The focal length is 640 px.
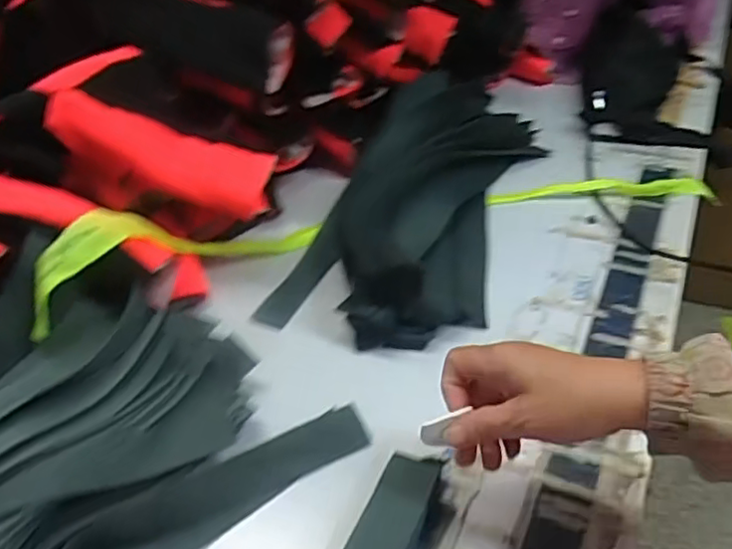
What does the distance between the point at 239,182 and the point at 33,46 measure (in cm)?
37.9

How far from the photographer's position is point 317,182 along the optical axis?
849mm

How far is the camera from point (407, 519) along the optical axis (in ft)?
1.51

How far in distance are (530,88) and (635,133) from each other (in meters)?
0.20

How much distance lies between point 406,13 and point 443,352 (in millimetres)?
445

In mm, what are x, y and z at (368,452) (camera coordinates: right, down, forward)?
(2, 149, 540)

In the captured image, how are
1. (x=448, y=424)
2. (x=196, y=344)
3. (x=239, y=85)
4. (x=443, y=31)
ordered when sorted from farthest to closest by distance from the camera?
(x=443, y=31), (x=239, y=85), (x=196, y=344), (x=448, y=424)

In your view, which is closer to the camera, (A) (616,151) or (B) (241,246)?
(B) (241,246)

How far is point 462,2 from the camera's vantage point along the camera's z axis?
860 millimetres

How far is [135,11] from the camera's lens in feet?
2.40

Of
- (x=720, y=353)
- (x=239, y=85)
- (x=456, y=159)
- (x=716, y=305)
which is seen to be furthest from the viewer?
(x=716, y=305)

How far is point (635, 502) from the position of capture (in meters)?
0.48

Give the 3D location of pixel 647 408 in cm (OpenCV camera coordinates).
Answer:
(16.5, 7.8, 37.6)

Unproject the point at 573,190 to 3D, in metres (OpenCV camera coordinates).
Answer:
(0.251, -0.102, 0.778)

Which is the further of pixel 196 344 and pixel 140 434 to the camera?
pixel 196 344

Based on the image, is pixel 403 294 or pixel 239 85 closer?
pixel 403 294

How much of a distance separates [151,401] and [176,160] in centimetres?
23.3

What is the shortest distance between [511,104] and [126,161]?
2.004 ft

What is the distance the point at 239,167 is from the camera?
65.8 cm

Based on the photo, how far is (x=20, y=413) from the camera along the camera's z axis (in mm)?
517

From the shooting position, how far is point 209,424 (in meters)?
0.52

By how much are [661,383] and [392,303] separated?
285 millimetres

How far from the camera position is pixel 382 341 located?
61.8cm
